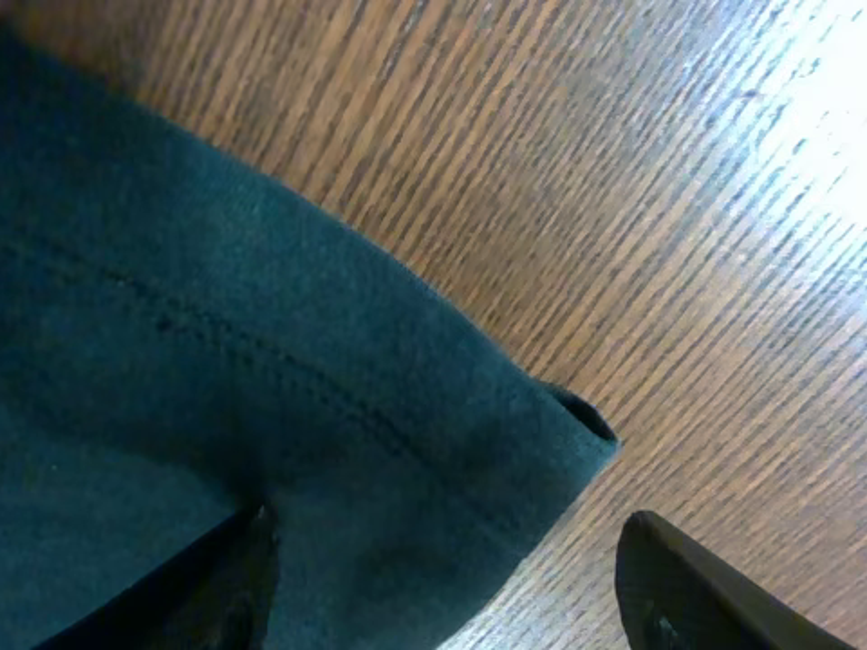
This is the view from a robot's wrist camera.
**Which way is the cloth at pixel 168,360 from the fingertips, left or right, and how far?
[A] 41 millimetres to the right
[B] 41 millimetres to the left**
B

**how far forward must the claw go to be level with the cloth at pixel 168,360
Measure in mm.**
5 millimetres.

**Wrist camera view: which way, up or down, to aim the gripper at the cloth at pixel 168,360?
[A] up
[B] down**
A

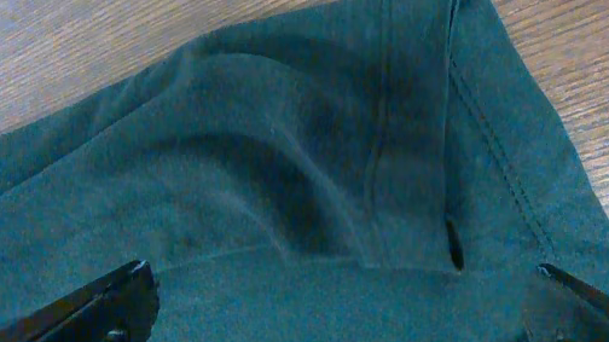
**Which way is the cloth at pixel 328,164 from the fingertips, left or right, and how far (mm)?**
4 millimetres to the left.

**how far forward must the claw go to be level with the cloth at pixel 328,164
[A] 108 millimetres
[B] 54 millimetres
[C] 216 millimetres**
B

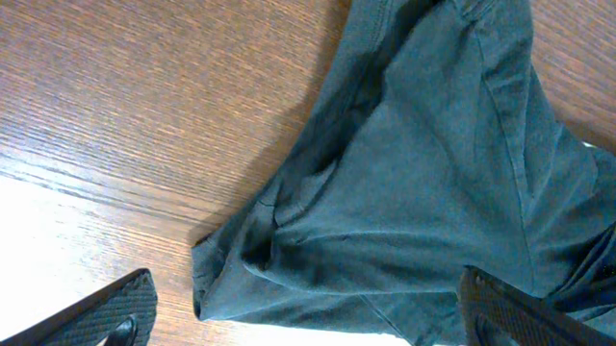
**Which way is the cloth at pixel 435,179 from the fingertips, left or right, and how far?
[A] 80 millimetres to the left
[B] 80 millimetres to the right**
B

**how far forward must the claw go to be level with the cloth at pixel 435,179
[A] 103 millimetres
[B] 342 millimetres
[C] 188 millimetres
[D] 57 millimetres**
A

